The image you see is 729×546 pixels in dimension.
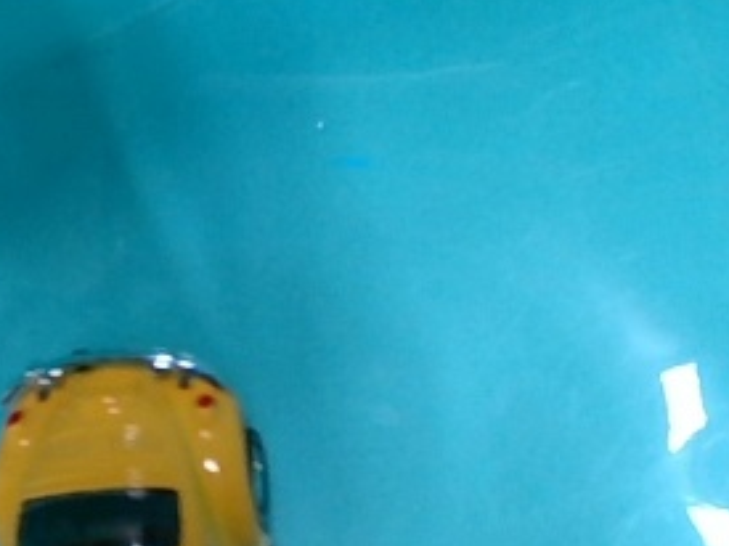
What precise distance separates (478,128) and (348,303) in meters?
0.036

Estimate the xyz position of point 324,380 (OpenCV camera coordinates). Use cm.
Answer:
(-0.7, 1.9, 18.0)

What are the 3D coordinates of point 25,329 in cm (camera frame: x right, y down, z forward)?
(-6.1, 1.0, 17.8)

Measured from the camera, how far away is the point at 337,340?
0.587 feet

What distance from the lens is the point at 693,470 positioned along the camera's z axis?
0.182m

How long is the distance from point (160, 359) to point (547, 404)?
67mm

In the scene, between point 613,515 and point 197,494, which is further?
point 613,515

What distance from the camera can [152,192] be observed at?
17.5 cm

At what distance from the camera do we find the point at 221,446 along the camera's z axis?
152 mm

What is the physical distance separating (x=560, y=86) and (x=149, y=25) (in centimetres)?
6.8

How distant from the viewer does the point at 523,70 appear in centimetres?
17.3

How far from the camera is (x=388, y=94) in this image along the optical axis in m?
0.173

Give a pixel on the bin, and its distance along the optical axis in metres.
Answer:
[645, 107], 0.174 metres

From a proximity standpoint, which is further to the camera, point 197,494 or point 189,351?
point 189,351

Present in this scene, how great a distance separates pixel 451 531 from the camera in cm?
18.4

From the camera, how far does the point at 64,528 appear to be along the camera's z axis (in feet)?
0.466

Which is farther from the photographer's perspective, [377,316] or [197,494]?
[377,316]

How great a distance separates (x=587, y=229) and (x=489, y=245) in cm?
1.6
